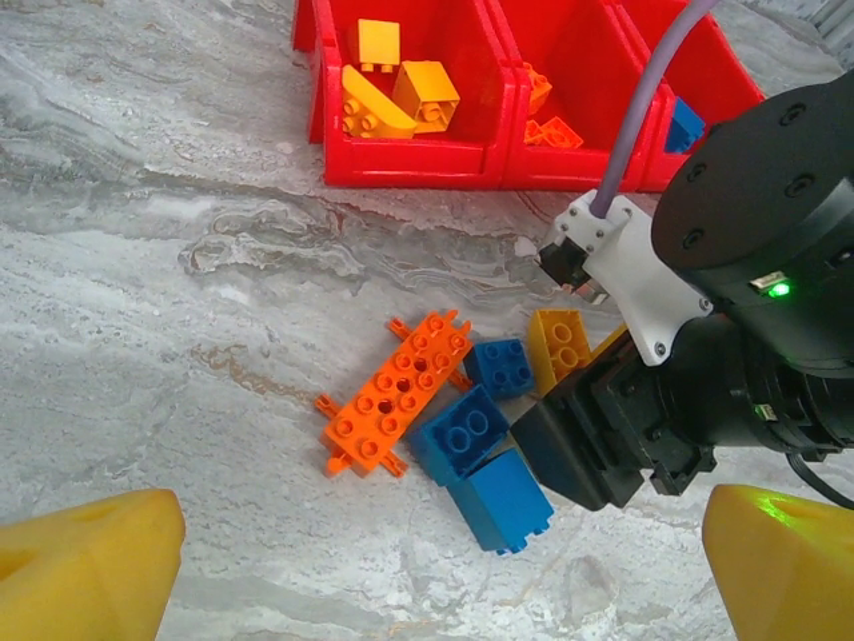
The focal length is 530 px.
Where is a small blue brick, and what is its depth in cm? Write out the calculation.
Position in the image: (505, 508)
Edge pixels: (481, 469), (526, 543)
Apparent size = √((526 − 481)² + (543 − 469)²) = 87 px
True size ≈ 4.1 cm
Depth = focal length × true size ÷ apparent size = 530 × 4.1 ÷ 87 = 25.0 cm
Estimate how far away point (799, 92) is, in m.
0.134
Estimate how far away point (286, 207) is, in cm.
32.7
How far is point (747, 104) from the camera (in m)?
0.430
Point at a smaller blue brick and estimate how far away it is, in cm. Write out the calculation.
Position in the image: (497, 363)
Edge pixels: (470, 377), (527, 361)
Apparent size = √((527 − 470)² + (377 − 361)²) = 59 px
True size ≈ 3.6 cm
Depth = focal length × true size ÷ apparent size = 530 × 3.6 ÷ 59 = 32.3 cm
